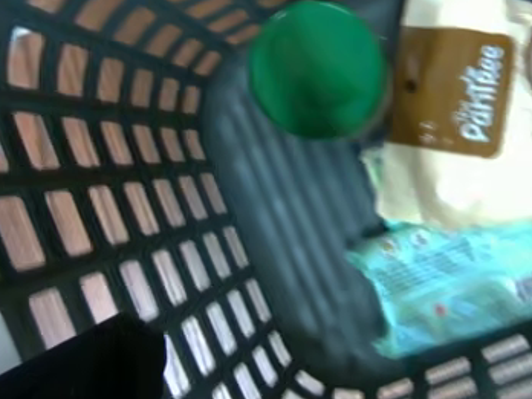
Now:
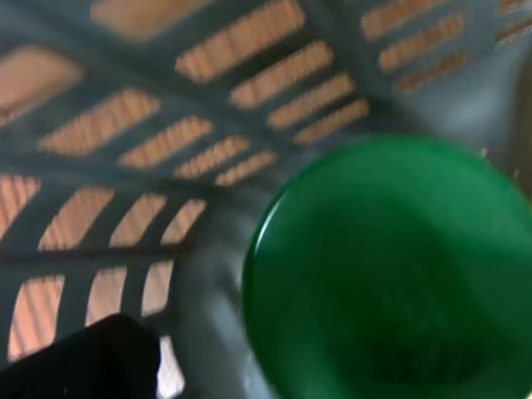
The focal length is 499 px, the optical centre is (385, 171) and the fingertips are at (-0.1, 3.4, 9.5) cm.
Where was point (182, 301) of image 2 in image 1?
[204, 115]
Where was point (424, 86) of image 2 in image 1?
out of view
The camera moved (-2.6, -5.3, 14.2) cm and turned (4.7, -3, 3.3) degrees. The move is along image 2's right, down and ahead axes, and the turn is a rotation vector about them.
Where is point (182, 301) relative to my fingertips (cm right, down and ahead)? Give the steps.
Same point in image 1: (204, 115)
Lens distortion: small
Without the rotation = (204, 115) rotated by (-4.7, 3, -3.3) degrees = (232, 166)
Shift in y = 166 - 301 = -135 px
Pixels from centre = 166 - 171 = -5 px
Depth = (focal length · move down - pixels from centre · move ahead) / shift = (499 · (-5.3) - (-5) · 14.2) / (-135) = (-2644.7 - (-71)) / (-135) = -2573.7 / (-135) = 19.1 cm
Right of the camera = (x - centre x) · depth / focal length = (182 - 385) · 19.1 / 499 = -7.8 cm
Down from the camera = (y - centre y) · depth / focal length = (301 - 171) · 19.1 / 499 = 5.0 cm
Offset = (right, down, depth) - fingertips = (-7.8, 5.0, 19.1) - (-0.1, 3.4, 9.5) = (-7.7, 1.6, 9.6) cm
Between the fingers? no
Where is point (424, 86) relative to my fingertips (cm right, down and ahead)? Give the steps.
Same point in image 1: out of view, so can't triangulate
Estimated depth ≈ 17.3 cm
Right of the camera = (x - centre x) · depth / focal length = (424 - 385) · 17.3 / 499 = 1.4 cm
Down from the camera = (y - centre y) · depth / focal length = (86 - 171) · 17.3 / 499 = -2.9 cm
Offset = (right, down, depth) - fingertips = (1.4, -2.9, 17.3) - (-0.1, 3.4, 9.5) = (1.5, -6.3, 7.8) cm
Between the fingers? no
